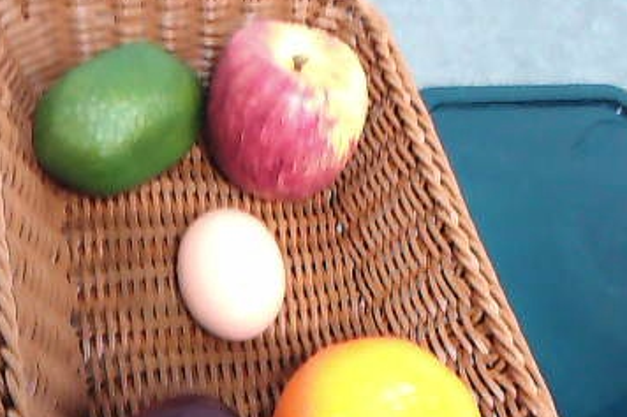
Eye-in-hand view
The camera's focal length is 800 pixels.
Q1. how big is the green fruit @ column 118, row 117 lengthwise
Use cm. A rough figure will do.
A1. 8 cm.

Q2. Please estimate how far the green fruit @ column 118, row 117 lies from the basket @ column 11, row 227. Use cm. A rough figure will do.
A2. 7 cm.

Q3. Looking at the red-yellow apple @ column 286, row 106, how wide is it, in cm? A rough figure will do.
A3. 7 cm.

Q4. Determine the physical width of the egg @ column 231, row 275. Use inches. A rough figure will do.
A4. 2 in.

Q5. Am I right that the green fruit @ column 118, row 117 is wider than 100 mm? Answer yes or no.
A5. No.

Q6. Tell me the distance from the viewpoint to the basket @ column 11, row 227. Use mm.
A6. 289 mm.

